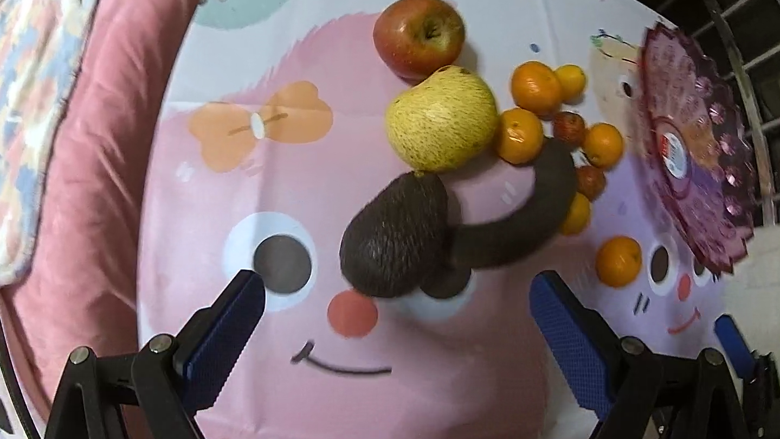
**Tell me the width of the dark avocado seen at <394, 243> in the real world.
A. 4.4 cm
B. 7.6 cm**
B. 7.6 cm

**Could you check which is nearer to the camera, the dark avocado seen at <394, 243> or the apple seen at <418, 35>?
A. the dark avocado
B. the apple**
A. the dark avocado

